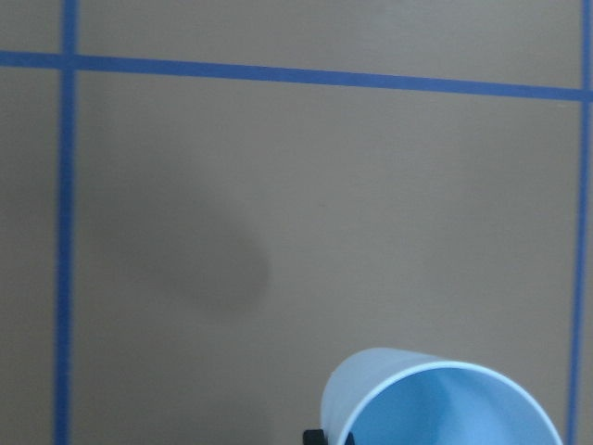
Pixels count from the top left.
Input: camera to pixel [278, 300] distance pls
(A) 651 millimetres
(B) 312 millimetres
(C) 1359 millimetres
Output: (B)
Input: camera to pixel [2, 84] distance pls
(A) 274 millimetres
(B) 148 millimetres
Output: (A)
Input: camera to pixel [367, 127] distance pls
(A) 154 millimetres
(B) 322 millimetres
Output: (B)
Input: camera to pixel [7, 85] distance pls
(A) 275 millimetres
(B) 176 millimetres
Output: (A)
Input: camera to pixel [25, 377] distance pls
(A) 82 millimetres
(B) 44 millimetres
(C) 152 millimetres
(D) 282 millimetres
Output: (D)
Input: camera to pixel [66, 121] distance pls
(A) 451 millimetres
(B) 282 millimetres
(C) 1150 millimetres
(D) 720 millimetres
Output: (B)
